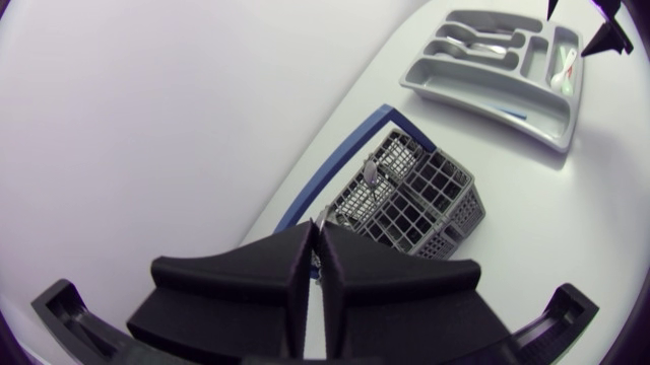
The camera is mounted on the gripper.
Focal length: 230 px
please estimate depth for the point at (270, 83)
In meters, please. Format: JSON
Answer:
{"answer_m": 0.611}
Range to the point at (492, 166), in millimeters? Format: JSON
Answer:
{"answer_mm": 274}
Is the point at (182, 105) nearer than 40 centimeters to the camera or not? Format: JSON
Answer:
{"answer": false}
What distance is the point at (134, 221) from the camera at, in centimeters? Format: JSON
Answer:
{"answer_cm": 58.5}
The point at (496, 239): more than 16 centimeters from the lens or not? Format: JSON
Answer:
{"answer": true}
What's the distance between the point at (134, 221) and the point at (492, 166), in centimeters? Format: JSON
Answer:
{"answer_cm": 95.0}
